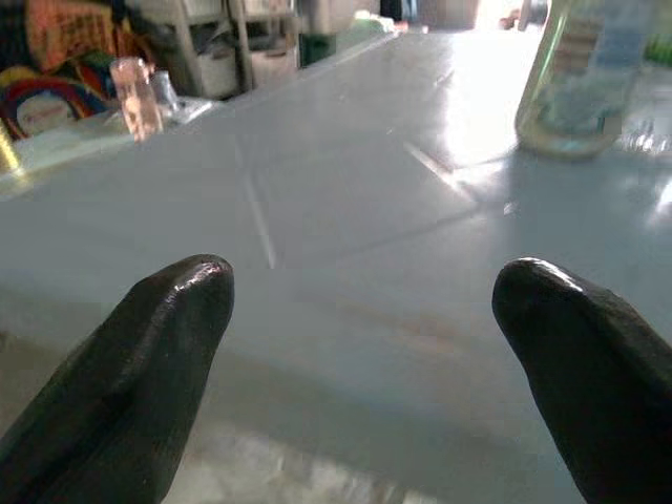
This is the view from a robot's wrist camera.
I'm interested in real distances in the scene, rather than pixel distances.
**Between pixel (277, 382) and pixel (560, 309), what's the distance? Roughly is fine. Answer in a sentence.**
Going straight from pixel (277, 382) to pixel (560, 309) covers 9 cm.

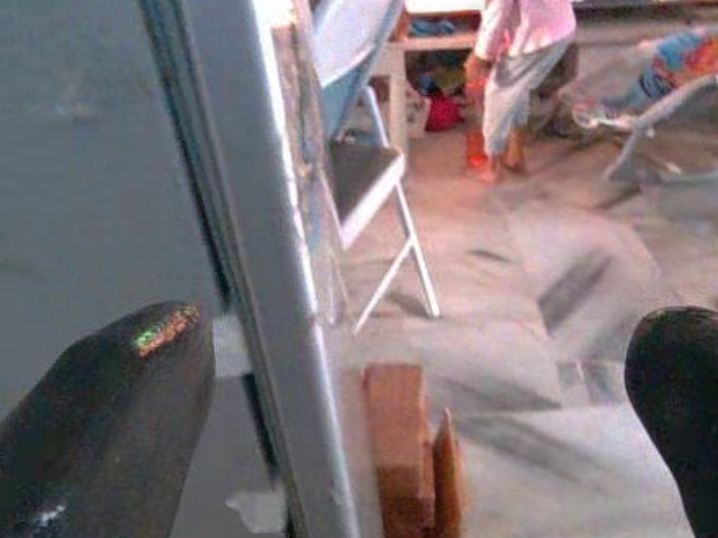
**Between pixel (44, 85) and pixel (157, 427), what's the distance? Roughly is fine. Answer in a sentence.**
Going straight from pixel (44, 85) to pixel (157, 427) covers 21 cm.

